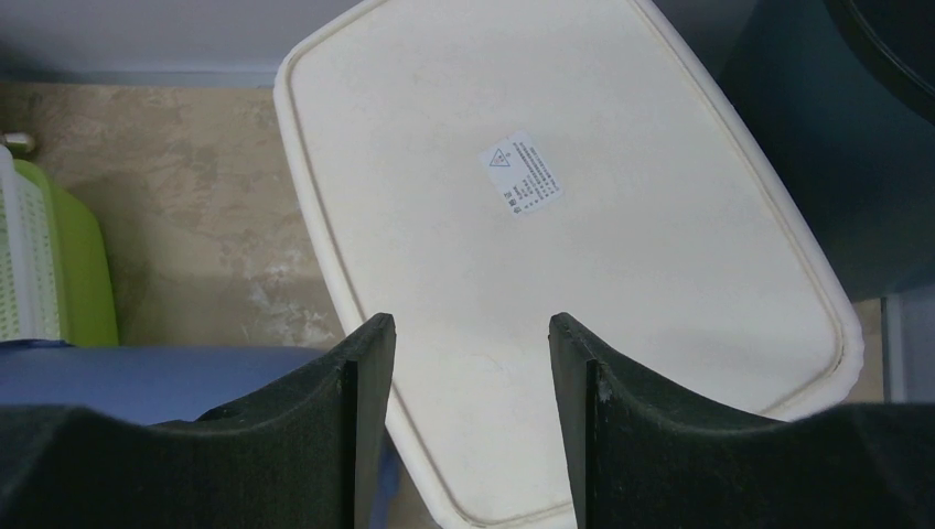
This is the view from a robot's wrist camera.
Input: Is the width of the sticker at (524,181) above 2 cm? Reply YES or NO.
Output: YES.
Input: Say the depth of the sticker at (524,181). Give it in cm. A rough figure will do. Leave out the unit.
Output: 27
